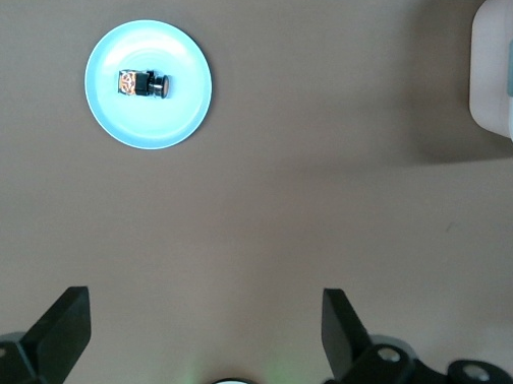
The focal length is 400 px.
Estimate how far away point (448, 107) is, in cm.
58.4
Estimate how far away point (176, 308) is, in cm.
67.6
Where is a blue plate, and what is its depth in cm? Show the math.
Position in the image: (145, 122)
Endpoints: (148, 20), (148, 148)
Apparent span = 148 - 20 = 128 px
Actual span ≈ 18.4 cm
Distance from the camera = focal length * actual span / apparent span = 400 * 18.4 / 128 = 57.5 cm
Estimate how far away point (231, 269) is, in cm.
65.6
